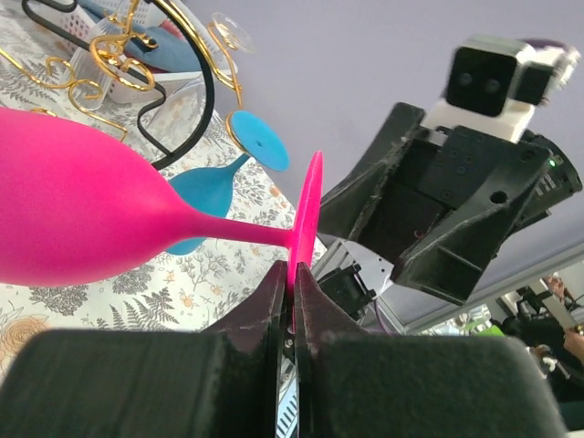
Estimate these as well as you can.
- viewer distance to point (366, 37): 75.0 cm
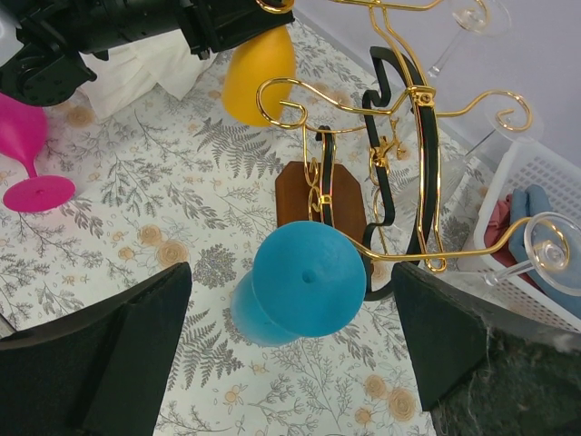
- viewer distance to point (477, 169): 66.3 cm
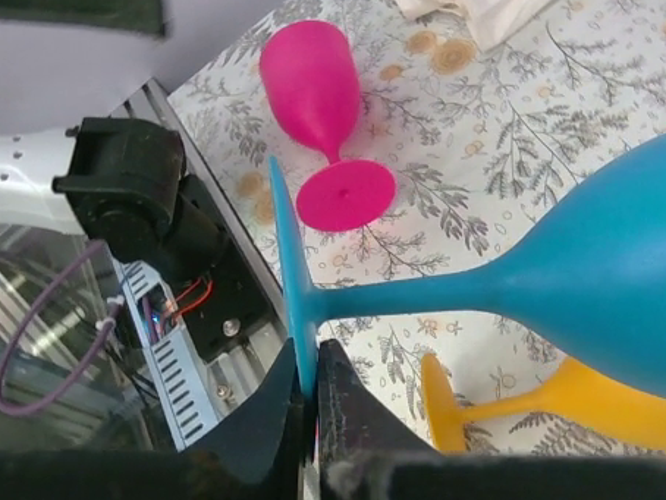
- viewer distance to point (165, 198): 39.6 cm
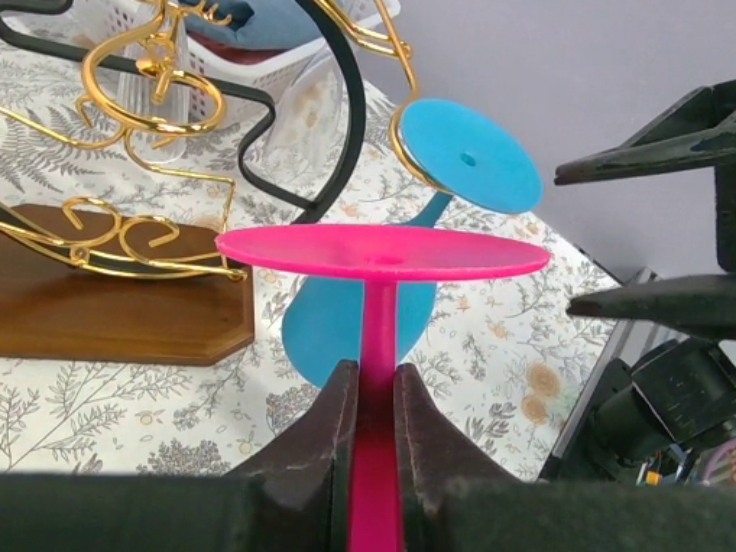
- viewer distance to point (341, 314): 31.4 cm
